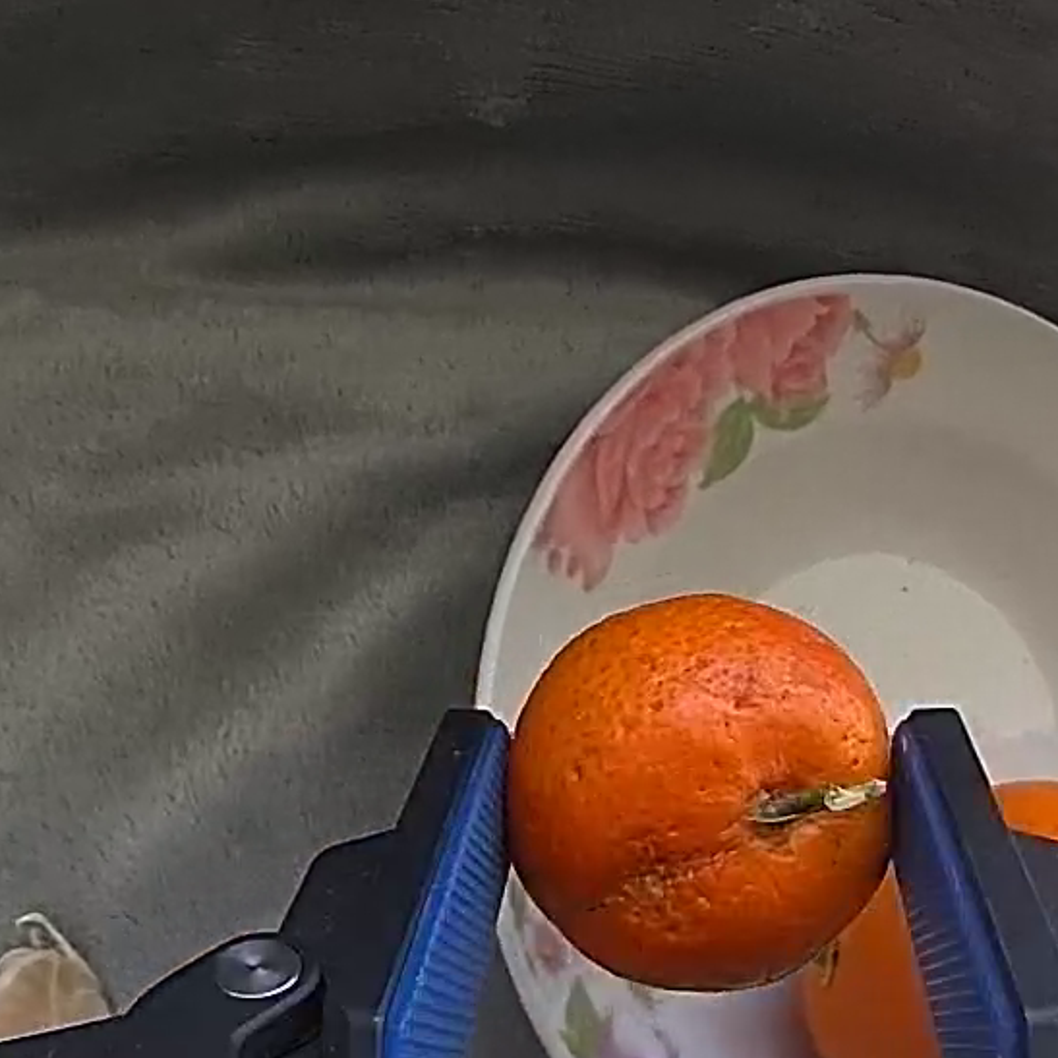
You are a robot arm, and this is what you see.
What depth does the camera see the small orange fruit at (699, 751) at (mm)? The small orange fruit at (699, 751) sits about 100 millimetres away.
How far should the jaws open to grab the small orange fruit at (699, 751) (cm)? Close to 3.4 centimetres.
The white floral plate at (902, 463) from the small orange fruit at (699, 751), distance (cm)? That's roughly 13.6 centimetres.
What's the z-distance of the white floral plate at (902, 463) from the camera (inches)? It's about 9.0 inches away.
